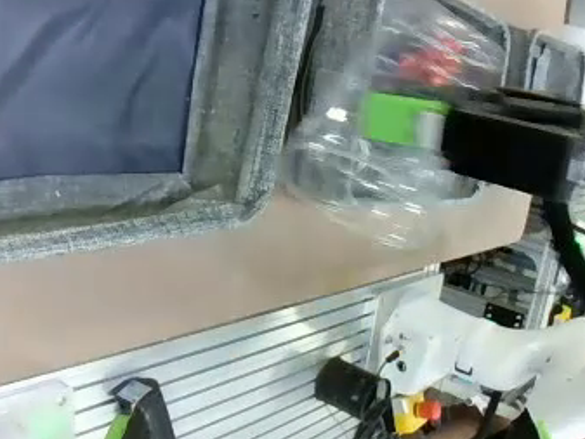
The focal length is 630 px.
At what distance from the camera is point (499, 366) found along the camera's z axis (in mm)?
996

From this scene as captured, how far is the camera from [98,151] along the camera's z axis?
43.1 centimetres

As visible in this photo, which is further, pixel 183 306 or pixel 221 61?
pixel 183 306

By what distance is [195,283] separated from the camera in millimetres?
545

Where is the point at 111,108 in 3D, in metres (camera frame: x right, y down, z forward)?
(-0.127, -0.080, 0.430)

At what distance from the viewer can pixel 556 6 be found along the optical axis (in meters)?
1.032

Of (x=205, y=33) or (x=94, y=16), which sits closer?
(x=94, y=16)

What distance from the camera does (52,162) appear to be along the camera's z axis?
1.328 feet

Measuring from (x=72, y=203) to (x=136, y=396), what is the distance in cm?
32.6

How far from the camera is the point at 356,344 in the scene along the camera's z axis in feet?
3.498

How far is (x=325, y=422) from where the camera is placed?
1.064 m

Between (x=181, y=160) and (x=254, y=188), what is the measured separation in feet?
0.203

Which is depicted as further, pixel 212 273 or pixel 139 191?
pixel 212 273

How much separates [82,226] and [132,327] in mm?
151

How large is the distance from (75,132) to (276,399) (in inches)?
24.88

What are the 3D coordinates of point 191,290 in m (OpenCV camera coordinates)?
(-0.088, 0.061, 0.544)

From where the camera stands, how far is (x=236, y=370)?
84.3 cm
